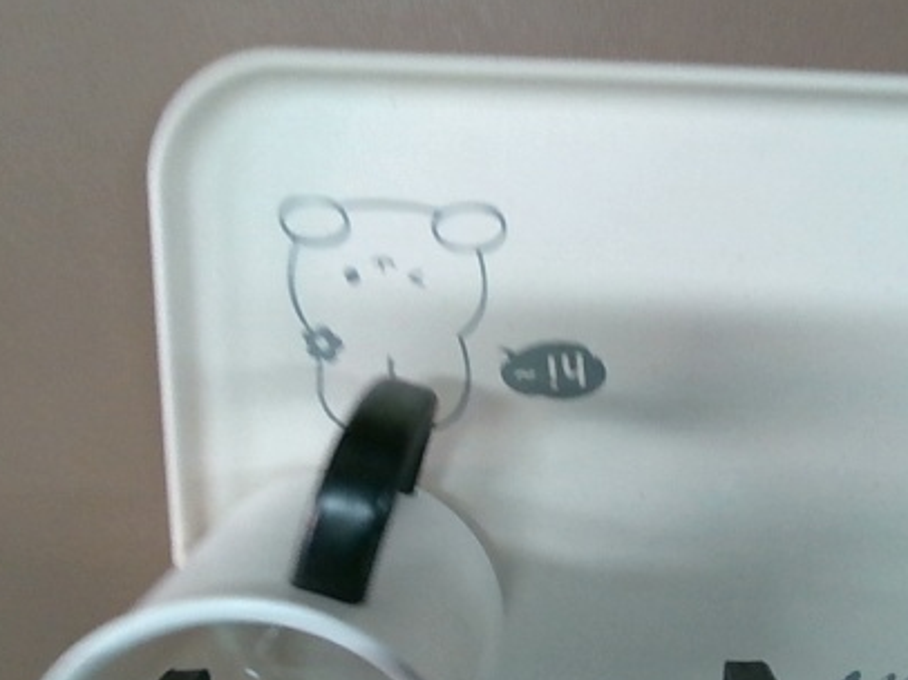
Before I pick it up, is the black loop handle located at x=367, y=486 wider than 3 centimetres?
A. Yes
B. No
Answer: B. No
Which is at less depth: the white cup located at x=443, y=584 or the black loop handle located at x=367, y=486?
A. the black loop handle
B. the white cup
Answer: A. the black loop handle
Whats the length of the black loop handle located at x=367, y=486
A. 1 centimetre
B. 11 centimetres
C. 2 centimetres
D. 5 centimetres
Answer: D. 5 centimetres
Using depth, how far is the black loop handle located at x=367, y=486 from the white cup located at x=443, y=584? Use cm. Round it.
Answer: 4 centimetres
